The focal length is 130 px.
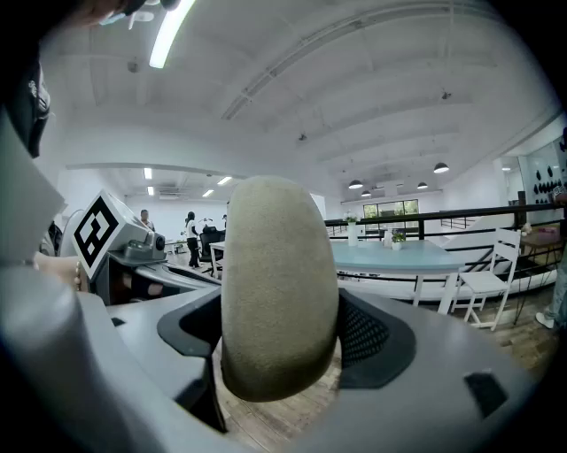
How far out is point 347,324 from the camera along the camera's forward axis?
0.270 feet

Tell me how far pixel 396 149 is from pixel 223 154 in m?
5.514

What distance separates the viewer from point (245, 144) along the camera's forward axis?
2.859m

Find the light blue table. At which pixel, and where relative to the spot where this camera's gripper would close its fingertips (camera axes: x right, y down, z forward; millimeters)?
(403, 257), offset (798, 162, 587)

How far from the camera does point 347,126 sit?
3036 mm

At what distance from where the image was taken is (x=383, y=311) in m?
0.062

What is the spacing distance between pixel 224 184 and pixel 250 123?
2.672 meters

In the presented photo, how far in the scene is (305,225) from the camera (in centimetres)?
9.8

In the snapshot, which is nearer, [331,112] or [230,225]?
[230,225]

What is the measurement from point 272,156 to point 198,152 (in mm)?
1926

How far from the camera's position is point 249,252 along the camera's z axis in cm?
8.5

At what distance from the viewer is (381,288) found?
1421 millimetres

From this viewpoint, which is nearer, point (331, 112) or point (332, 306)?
point (332, 306)

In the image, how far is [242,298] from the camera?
76 mm

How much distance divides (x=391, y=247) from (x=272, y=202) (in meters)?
1.303

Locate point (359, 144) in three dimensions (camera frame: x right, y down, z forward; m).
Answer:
(2.578, -2.739, 3.787)

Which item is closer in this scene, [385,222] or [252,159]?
[385,222]

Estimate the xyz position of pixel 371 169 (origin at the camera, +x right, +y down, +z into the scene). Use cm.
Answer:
(367.6, -232.6, 474.9)
